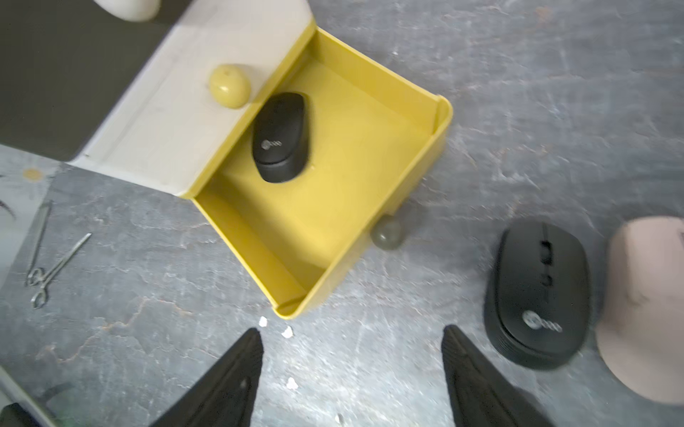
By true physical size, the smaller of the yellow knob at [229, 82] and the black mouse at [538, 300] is the yellow knob.
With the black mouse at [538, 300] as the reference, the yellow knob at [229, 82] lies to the left in the picture.
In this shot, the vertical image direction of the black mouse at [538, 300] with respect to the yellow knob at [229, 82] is down.
